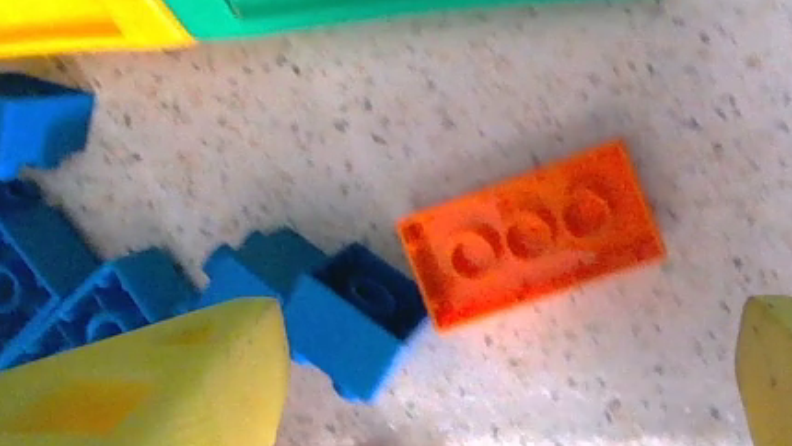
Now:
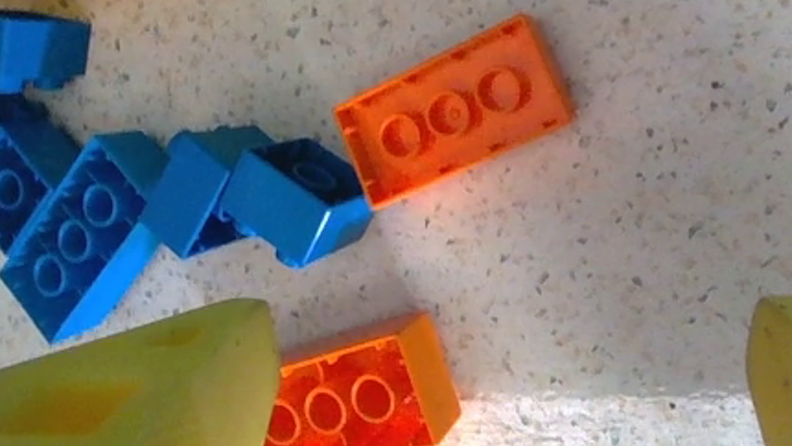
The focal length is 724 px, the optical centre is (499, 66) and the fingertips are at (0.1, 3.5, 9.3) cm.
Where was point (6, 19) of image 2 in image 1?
[6, 100]
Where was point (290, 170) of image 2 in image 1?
[347, 291]
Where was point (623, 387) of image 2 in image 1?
out of view
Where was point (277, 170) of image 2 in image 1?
[339, 296]
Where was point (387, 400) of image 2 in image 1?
out of view
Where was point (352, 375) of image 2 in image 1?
out of view
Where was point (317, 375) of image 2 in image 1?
out of view
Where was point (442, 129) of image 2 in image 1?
[518, 249]
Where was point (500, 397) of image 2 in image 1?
out of view
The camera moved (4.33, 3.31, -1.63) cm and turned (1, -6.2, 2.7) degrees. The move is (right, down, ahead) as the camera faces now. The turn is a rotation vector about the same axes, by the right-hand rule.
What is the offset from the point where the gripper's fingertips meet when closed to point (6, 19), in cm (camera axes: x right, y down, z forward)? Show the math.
In image 1: (6, 100)
Lens distortion: small
With the camera's turn undone = (6, 100) rotated by (-1, 6.2, -2.7) degrees = (115, 130)
Shift in y = 130 - 19 = 111 px
Pixels from centre = 130 - 66 = 64 px
Depth = (focal length * move down - pixels from centre * move ahead) / shift = (724 * 3.31 - 64 * (-1.63)) / 111 = (2396.44 - (-104.32)) / 111 = 2500.76 / 111 = 22.5 cm
Right of the camera ~ -15.6 cm
Down from the camera ~ -1.5 cm
From the fingertips = (right, down, depth) - fingertips = (-15.6, -1.5, 22.5) - (0.1, 3.5, 9.3) = (-15.7, -5.0, 13.2) cm
If I closed now, would that point be between the fingertips? no
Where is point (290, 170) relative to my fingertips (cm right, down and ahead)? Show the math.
In image 1: (347, 291)
Lens distortion: small
With the camera's turn undone = (347, 291) rotated by (-1, 6.2, -2.7) degrees = (438, 306)
Shift in x = 438 - 290 = 148 px
Pixels from centre = 438 - 499 = -61 px
Depth = (focal length * move right - pixels from centre * move ahead) / shift = (724 * 4.33 - (-61) * (-1.63)) / 148 = (3134.92 - 99.43) / 148 = 3035.49 / 148 = 20.5 cm
Right of the camera = (x - centre x) * depth / focal length = (290 - 499) * 20.5 / 724 = -5.9 cm
Down from the camera = (y - centre y) * depth / focal length = (170 - 66) * 20.5 / 724 = 2.9 cm
From the fingertips = (right, down, depth) - fingertips = (-5.9, 2.9, 20.5) - (0.1, 3.5, 9.3) = (-6.0, -0.6, 11.2) cm
If I closed now, would that point be between the fingertips? no
